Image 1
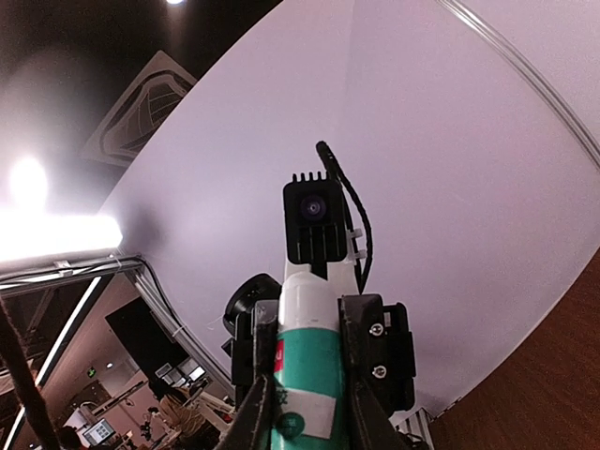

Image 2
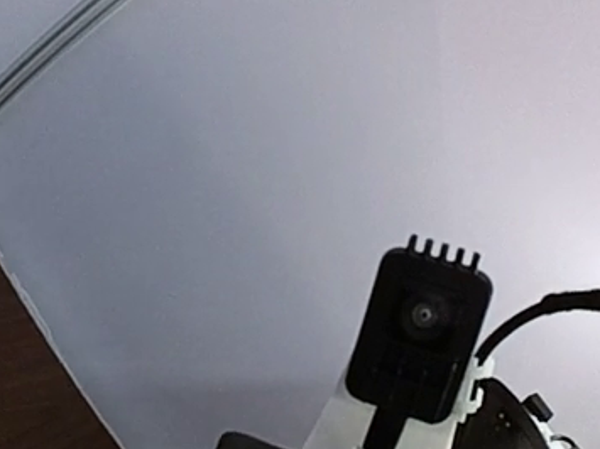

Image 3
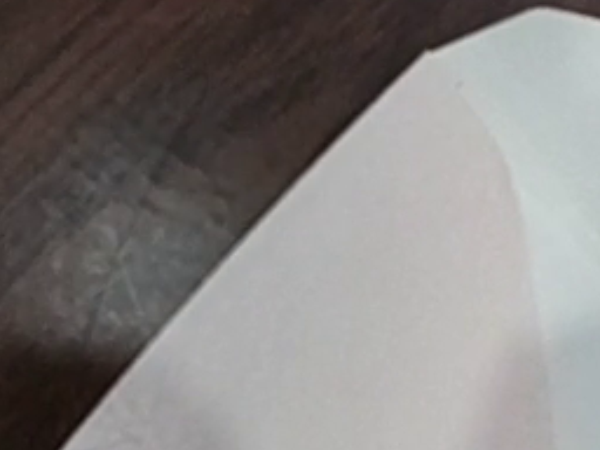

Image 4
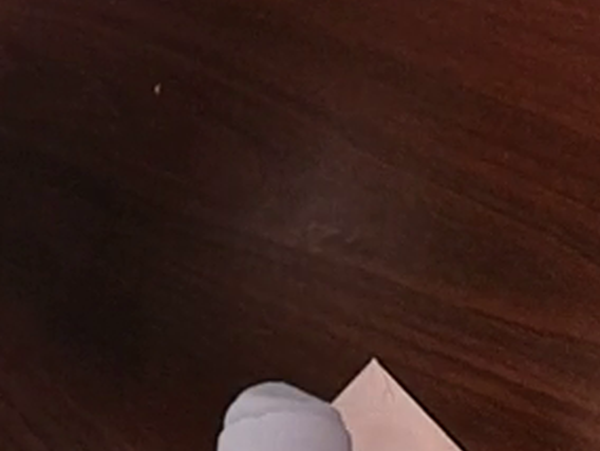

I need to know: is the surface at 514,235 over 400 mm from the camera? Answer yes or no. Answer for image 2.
Yes.
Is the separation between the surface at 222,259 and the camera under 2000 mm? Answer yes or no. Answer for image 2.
Yes.
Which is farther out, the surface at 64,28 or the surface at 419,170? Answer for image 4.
The surface at 64,28.
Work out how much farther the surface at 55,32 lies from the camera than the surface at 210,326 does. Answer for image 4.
Around 97 mm, I think.
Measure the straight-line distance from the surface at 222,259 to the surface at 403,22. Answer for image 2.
They're about 404 mm apart.
